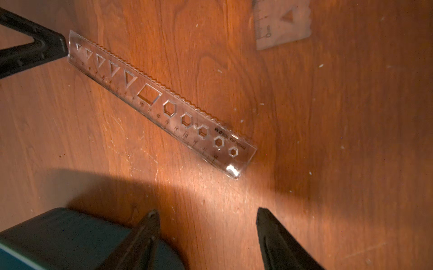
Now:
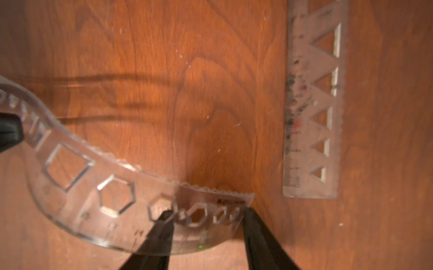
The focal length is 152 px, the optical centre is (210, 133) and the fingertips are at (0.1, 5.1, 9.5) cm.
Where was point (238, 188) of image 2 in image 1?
[216, 56]
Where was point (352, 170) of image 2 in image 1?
[327, 0]
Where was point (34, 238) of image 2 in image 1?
[94, 131]
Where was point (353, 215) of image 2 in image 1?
[334, 52]
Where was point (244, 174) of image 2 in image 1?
[219, 41]
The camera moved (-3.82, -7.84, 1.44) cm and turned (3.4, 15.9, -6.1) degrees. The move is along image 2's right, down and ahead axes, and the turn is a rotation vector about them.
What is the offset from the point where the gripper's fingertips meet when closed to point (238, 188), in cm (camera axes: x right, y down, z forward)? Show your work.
Same point in image 1: (216, 56)
Lens distortion: small
With the camera's turn undone = (216, 56) rotated by (-3.4, -15.9, 6.1) degrees = (181, 64)
Disparity in y = 64 − 188 = -124 px
Pixels from centre = 64 − 133 = -69 px
Depth = (focal length × move down − pixels from centre × move ahead) ÷ disparity = (152 × (-7.84) − (-69) × 1.44) ÷ (-124) = (-1191.68 − (-99.36)) ÷ (-124) = -1092.32 ÷ (-124) = 8.8 cm
Right of the camera ≈ 1.6 cm
Down from the camera ≈ 3.0 cm
From the fingertips = (right, down, depth) − fingertips = (1.6, 3.0, 8.8) − (0.1, 5.1, 9.5) = (1.5, -2.1, -0.7) cm
If I closed now, would that point be between the fingertips? no
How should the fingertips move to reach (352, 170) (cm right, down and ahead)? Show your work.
Same point in image 1: (327, 0)
Lens distortion: small
With the camera's turn undone = (327, 0) rotated by (-3.4, -15.9, 6.1) degrees = (277, 42)
Disparity in y = 42 − 170 = -128 px
Pixels from centre = 42 − 133 = -91 px
Depth = (focal length × move down − pixels from centre × move ahead) ÷ disparity = (152 × (-7.84) − (-91) × 1.44) ÷ (-128) = (-1191.68 − (-131.04)) ÷ (-128) = -1060.64 ÷ (-128) = 8.3 cm
Right of the camera = (x − centre x) × depth ÷ focal length = (352 − 210) × 8.3 ÷ 152 = 7.8 cm
Down from the camera = (y − centre y) × depth ÷ focal length = (170 − 133) × 8.3 ÷ 152 = 2.0 cm
From the fingertips = (right, down, depth) − fingertips = (7.8, 2.0, 8.3) − (0.1, 5.1, 9.5) = (7.7, -3.1, -1.2) cm
If I closed now, would that point be between the fingertips? no
